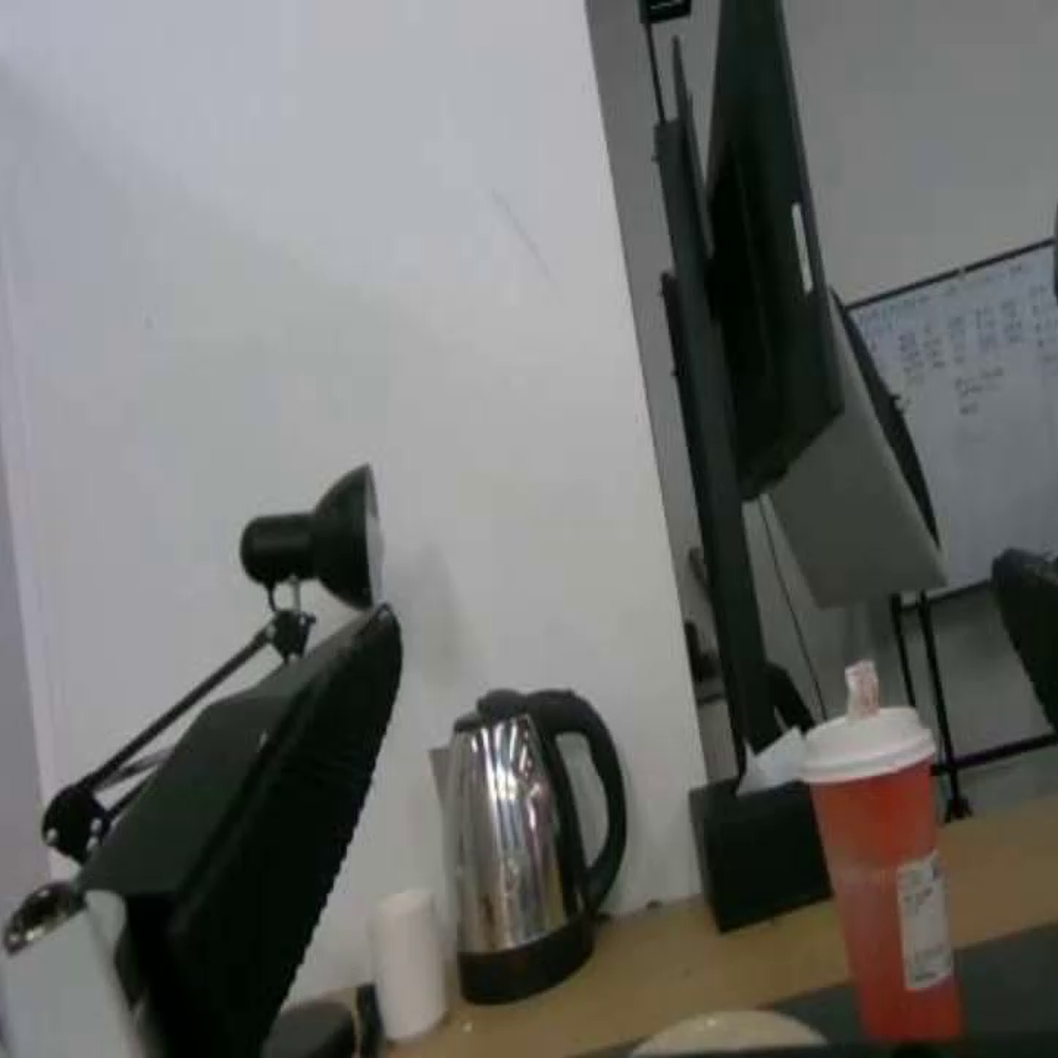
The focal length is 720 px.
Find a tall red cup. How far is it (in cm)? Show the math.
Pixel: (870, 758)
Opposite edges: (826, 859), (937, 848)
Size in pixels = sqrt((937 - 826)^2 + (859 - 848)^2) = 112 px
Real size: about 6.8 cm
Distance = focal length * real size / size in pixels = 720 * 6.8 / 112 = 43.7 cm
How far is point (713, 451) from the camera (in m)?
1.051
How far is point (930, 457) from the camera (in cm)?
300.2
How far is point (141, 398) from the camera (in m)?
0.961
